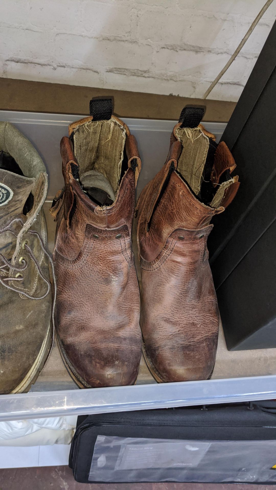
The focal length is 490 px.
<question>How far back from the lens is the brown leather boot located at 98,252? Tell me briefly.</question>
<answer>It's about 559 mm away.</answer>
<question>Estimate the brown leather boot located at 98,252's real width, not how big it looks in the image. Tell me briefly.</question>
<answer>It measures about 88 mm.</answer>
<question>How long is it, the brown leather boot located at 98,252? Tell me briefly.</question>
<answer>About 330 mm, I think.</answer>
